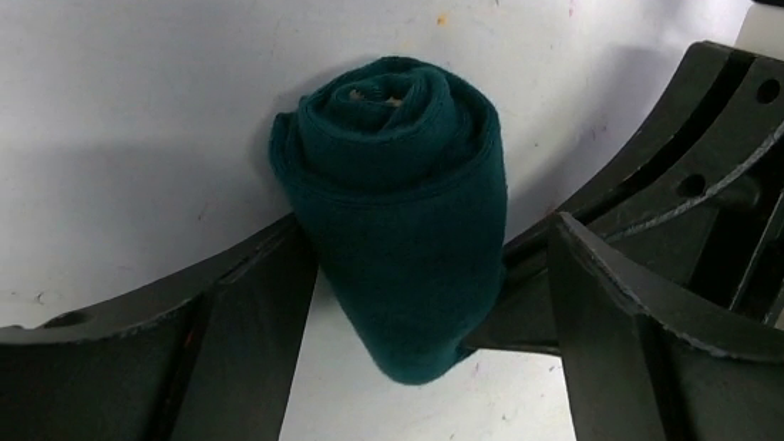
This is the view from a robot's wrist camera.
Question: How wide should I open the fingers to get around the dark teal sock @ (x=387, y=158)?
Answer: 1.9 inches.

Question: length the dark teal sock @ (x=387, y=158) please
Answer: 3.1 inches.

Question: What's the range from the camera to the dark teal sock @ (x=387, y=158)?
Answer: 4.8 inches.

